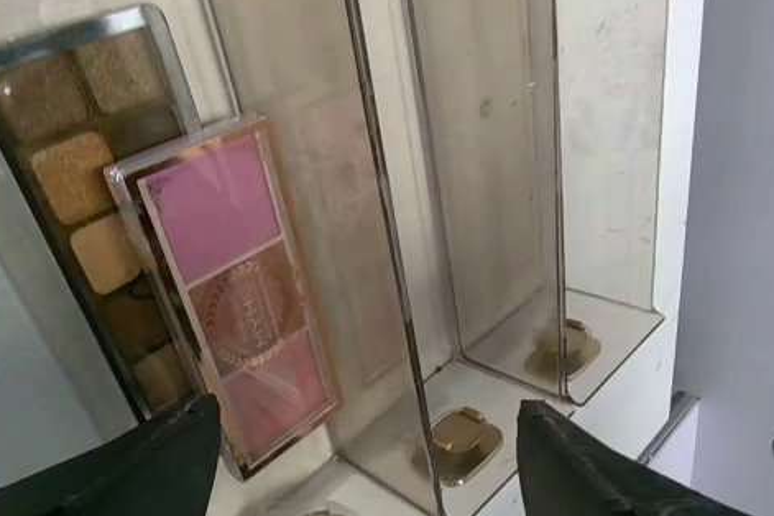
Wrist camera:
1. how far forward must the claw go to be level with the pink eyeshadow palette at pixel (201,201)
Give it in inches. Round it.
2in
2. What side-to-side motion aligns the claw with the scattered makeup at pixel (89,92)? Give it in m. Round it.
0.07m to the left
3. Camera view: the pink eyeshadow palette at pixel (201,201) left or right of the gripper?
left
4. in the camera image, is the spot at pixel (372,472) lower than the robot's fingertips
yes
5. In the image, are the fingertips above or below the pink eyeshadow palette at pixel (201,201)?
below
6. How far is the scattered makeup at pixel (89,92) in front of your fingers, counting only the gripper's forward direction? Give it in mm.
64mm
